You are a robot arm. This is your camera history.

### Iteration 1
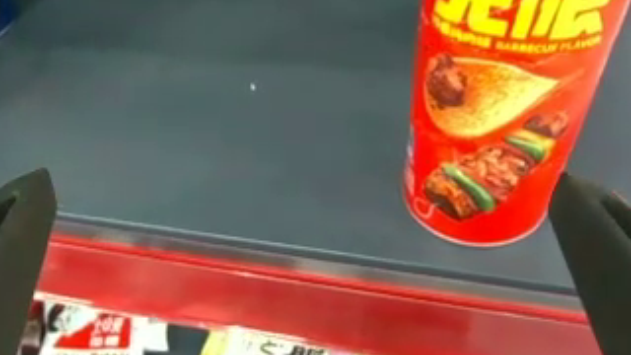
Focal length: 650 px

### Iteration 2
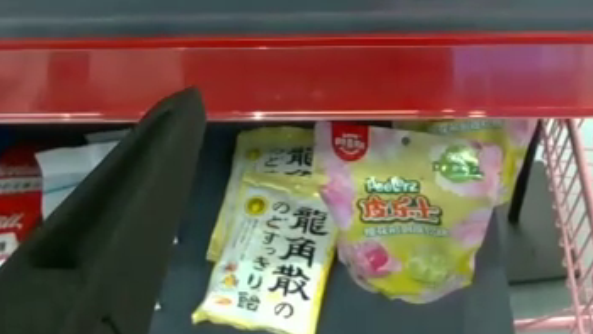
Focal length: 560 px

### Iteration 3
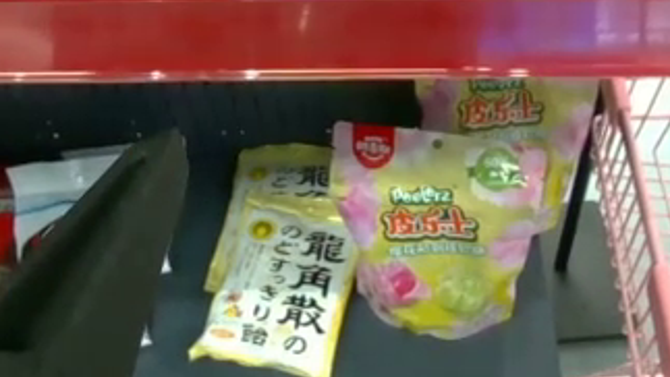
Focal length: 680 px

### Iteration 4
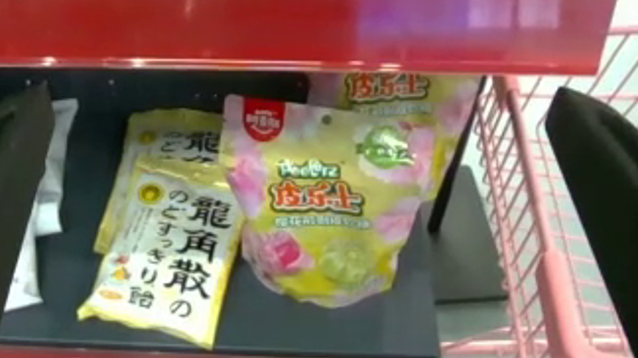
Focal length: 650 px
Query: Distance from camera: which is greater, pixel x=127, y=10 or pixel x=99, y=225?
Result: pixel x=99, y=225
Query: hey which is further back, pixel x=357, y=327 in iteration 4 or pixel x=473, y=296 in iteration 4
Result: pixel x=473, y=296 in iteration 4
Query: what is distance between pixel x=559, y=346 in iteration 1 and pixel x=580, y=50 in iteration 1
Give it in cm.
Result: 13.3
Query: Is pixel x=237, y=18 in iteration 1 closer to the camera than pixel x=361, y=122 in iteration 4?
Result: yes
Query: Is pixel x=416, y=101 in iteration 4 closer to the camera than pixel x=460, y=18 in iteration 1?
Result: no
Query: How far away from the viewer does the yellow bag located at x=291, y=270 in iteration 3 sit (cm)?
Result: 67.6
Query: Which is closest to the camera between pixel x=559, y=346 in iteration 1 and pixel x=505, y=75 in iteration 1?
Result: pixel x=505, y=75 in iteration 1
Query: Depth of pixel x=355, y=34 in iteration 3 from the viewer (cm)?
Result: 28.8
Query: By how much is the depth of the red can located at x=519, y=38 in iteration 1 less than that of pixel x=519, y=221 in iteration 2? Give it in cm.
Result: 98.2
